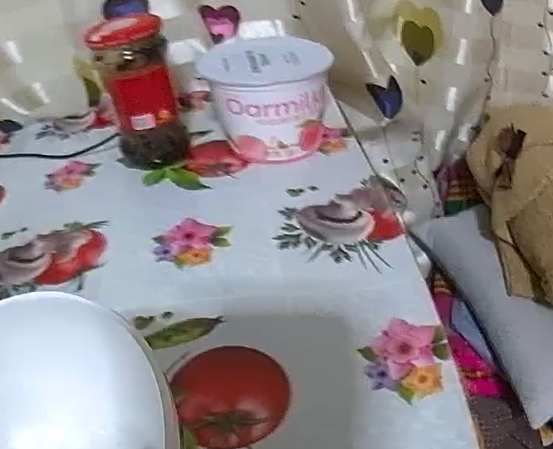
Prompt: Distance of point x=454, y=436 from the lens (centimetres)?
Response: 23.2

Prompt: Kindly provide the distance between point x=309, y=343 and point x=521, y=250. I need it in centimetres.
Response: 33.1

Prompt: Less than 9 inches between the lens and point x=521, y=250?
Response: no

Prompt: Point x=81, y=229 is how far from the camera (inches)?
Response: 15.5

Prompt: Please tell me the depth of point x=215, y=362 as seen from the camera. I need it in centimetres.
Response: 27.9

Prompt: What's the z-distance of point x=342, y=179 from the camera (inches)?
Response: 16.5

